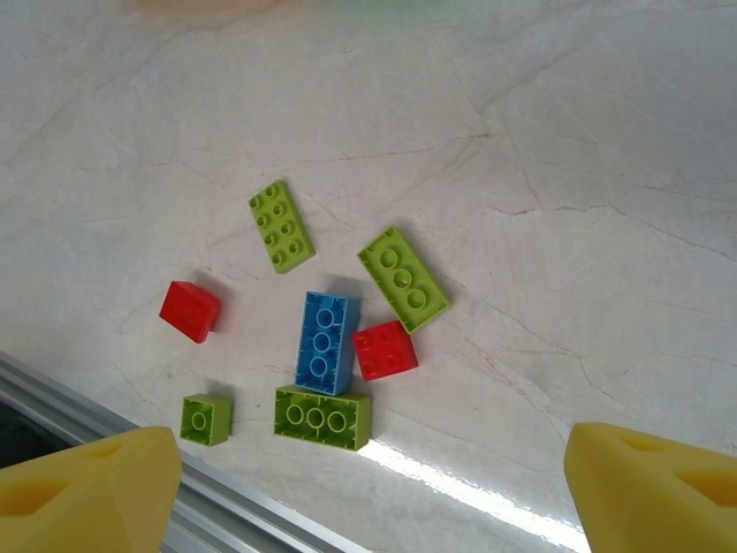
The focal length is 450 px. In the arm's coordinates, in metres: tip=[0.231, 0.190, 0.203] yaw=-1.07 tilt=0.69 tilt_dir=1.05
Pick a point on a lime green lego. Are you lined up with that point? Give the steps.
Lime green lego: pixel (285, 236)
Going straight down, the gripper lands at: (499, 370)
Error right in the image ≈ -0.146 m
Error up in the image ≈ 0.094 m
Image right, in the arm's axes = (cos(yaw), sin(yaw)) = (cos(-1.07), sin(-1.07)) = (0.480, -0.877)
Image up, in the arm's axes = (-sin(yaw), cos(yaw)) = (0.877, 0.480)
Move = error right × image right + error up × image up = -0.146 × (0.480, -0.877) + 0.094 × (0.877, 0.480) = (0.012, 0.173) m
Target = tip + move = (0.231, 0.190) + (0.012, 0.173) = (0.243, 0.363) m
Length of the move = √(0.012² + 0.173²) = 0.173 m
Lined up (within 0.02 m)? 0.173 ≥ 0.02, so no
